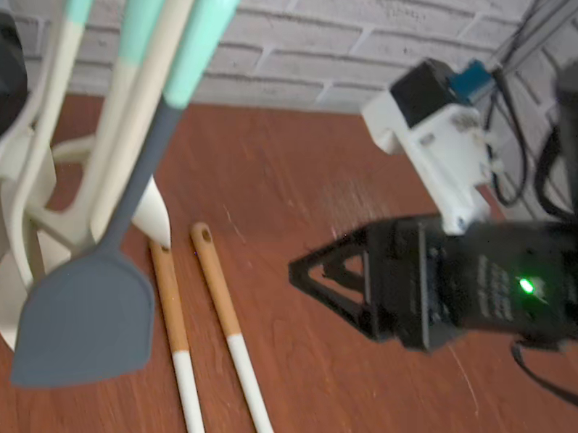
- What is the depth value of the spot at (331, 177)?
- 27.8 inches
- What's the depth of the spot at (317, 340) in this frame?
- 21.7 inches
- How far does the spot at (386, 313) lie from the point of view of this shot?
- 12.2 inches
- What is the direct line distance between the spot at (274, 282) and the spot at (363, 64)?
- 15.1 inches
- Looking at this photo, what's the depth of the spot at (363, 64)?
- 31.2 inches
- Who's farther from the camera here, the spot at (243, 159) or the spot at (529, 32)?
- the spot at (529, 32)
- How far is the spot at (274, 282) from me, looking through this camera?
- 22.1 inches
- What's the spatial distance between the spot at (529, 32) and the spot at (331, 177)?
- 15.1 inches
